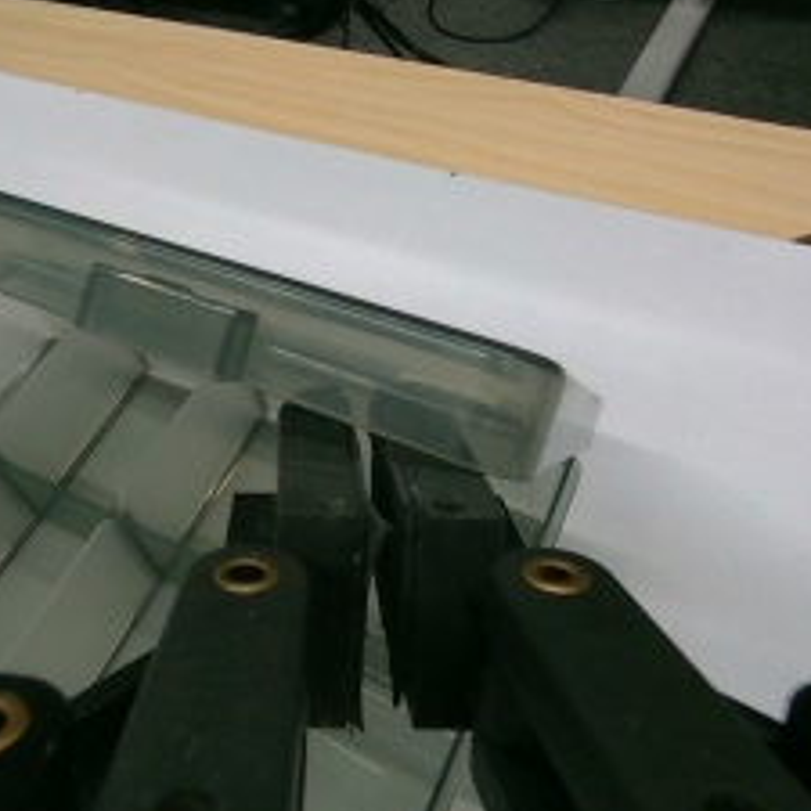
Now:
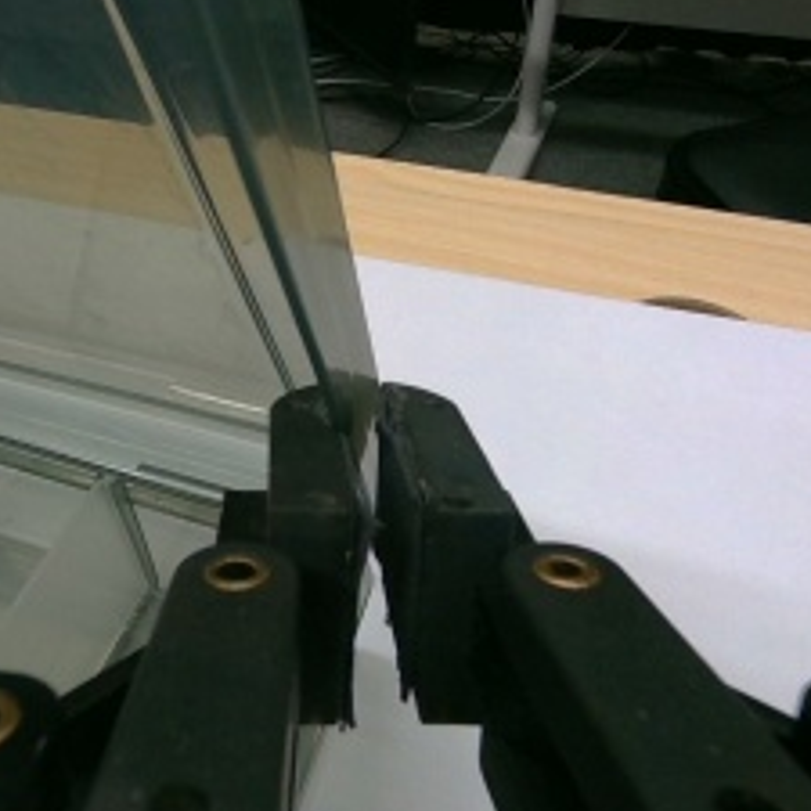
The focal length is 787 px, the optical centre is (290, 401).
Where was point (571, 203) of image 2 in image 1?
[742, 134]
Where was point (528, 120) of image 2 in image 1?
out of view
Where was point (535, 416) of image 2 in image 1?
[694, 344]
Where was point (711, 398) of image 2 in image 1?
out of view
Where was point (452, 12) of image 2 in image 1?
out of view
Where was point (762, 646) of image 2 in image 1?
out of view
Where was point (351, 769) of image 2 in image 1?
hidden
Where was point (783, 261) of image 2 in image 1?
out of view
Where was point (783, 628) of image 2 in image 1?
out of view
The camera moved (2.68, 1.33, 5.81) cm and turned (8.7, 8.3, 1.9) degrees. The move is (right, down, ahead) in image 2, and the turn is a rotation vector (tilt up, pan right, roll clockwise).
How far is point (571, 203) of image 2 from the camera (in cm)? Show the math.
Match in image 1: (742, 134)
Lens distortion: small
Corrected for the turn = (742, 134) rotated by (-8.7, -8.3, -1.9) degrees = (581, 263)
Parallax in y = 263 - 203 = 60 px
Pixels from centre = 263 - 401 = -138 px
Depth = (focal length * move down - pixels from centre * move ahead) / parallax = (787 * 1.33 - (-138) * 5.81) / 60 = (1046.71 - (-801.78)) / 60 = 1848.49 / 60 = 30.8 cm
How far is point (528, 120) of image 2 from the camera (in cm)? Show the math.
Match in image 1: out of view, so can't triangulate
Depth by eye ≈ 146.9 cm
